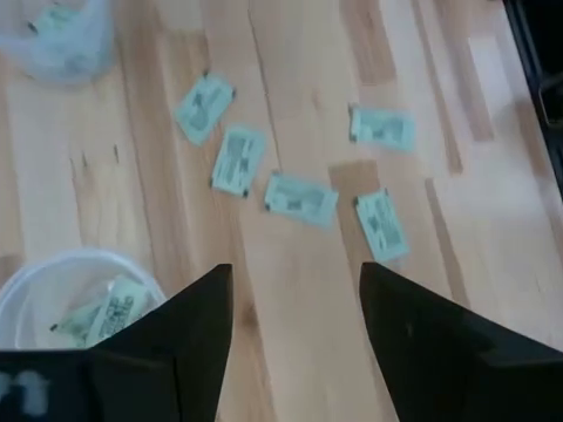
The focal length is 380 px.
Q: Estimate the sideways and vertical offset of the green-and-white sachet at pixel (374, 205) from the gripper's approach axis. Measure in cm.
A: 8.9 right and 5.6 down
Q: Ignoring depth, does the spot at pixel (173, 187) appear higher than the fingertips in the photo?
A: yes
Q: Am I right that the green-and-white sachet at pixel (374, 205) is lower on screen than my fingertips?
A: no
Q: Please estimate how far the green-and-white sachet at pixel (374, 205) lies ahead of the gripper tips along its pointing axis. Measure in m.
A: 0.234
